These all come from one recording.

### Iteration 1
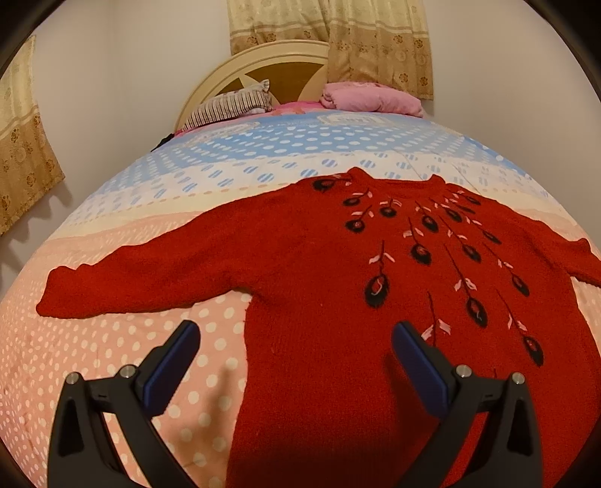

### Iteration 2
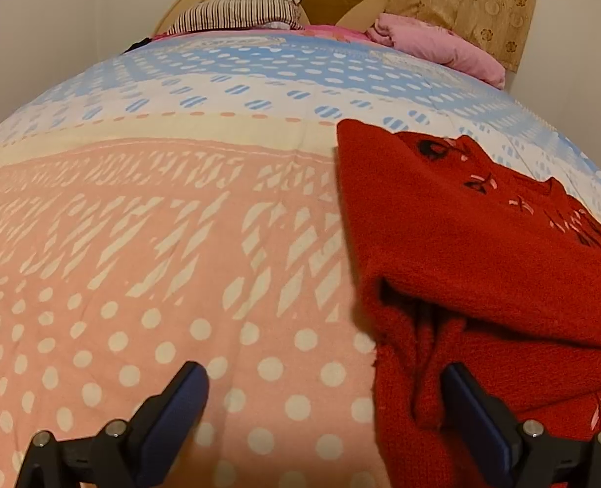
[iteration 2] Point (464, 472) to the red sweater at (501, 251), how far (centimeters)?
10.9 centimeters
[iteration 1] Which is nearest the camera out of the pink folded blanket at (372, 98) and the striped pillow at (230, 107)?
the pink folded blanket

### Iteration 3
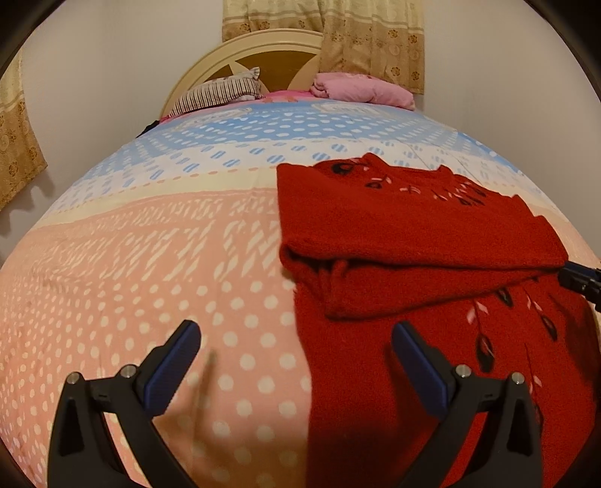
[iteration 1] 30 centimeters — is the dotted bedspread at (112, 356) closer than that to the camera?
yes
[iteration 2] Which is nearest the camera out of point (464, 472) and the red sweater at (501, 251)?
point (464, 472)

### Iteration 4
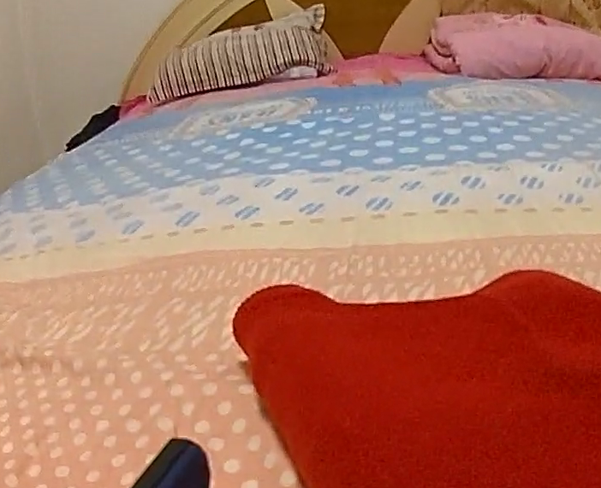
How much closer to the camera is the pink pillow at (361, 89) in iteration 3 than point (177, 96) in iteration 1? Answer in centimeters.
42.8 centimeters
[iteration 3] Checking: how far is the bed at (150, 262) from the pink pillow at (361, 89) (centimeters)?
130.4 centimeters
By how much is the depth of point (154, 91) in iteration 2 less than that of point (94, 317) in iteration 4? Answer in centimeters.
10.5 centimeters
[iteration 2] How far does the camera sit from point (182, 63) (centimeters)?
51.3 centimeters
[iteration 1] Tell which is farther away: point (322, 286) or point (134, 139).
point (134, 139)
